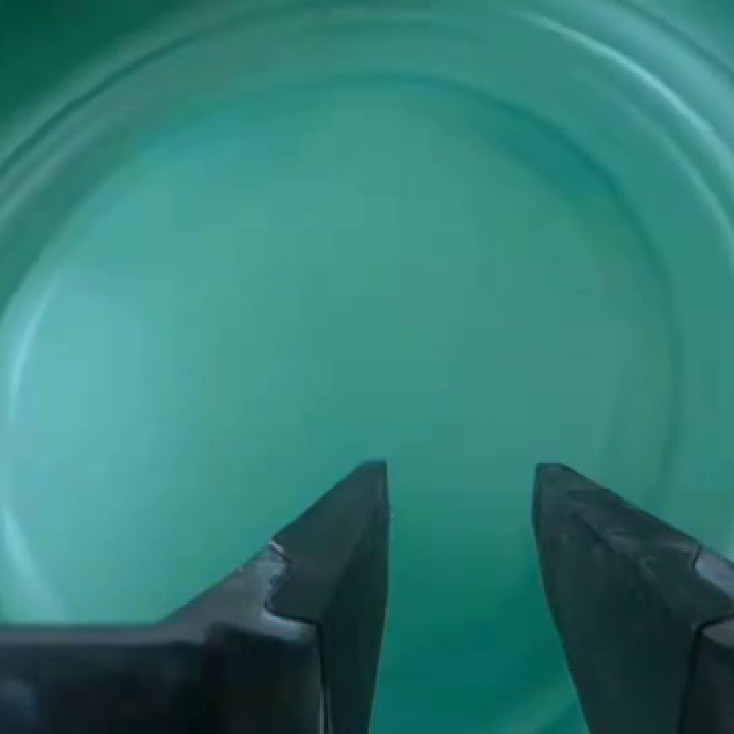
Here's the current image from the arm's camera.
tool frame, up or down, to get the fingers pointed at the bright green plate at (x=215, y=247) Up
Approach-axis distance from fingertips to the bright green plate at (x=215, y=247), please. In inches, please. Approx. 3.0 in
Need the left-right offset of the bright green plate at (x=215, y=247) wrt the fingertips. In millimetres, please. Left by 59 mm
